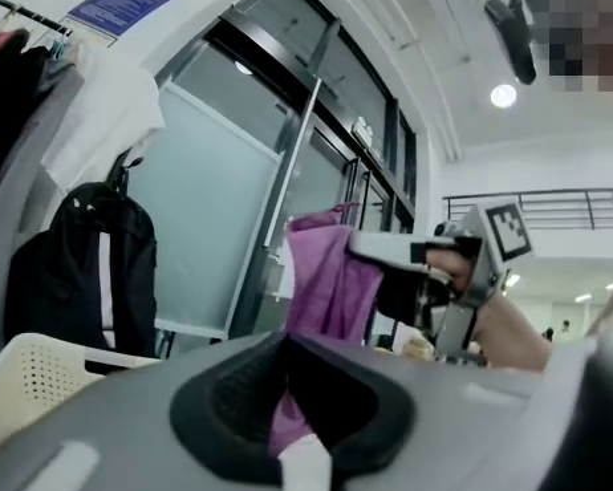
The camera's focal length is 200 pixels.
[INFO] farther of the purple towel located at (328, 280) and the black backpack located at (96, 271): black backpack
[INFO] distance camera to the surface at (186, 275) (millimetres): 947
[INFO] camera range to the surface at (199, 228) (millimetres): 984
[INFO] the surface at (151, 134) compared to the surface at (370, 244), nearer: surface at (370, 244)
[INFO] farther item, the surface at (312, 171) vs the surface at (271, 299): surface at (312, 171)
[INFO] dist the purple towel located at (328, 280) to the black backpack located at (96, 271) (millimetres): 480
